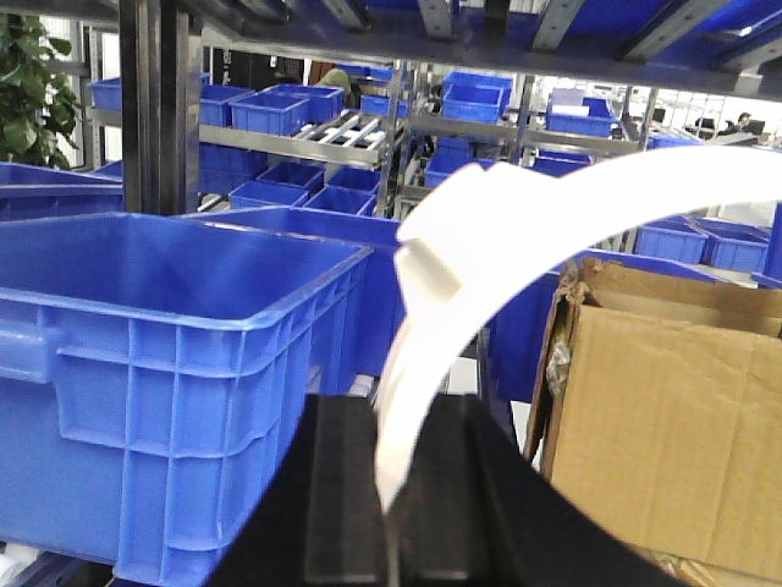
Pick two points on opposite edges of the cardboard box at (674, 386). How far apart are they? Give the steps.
Real size ≈ 21.2 cm
Edges: (647, 548), (692, 280)
Size in pixels = √((692 - 647)² + (548 - 280)²) = 272 px
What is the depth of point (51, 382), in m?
0.35
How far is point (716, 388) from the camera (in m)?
0.40
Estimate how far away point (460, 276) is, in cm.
9.6
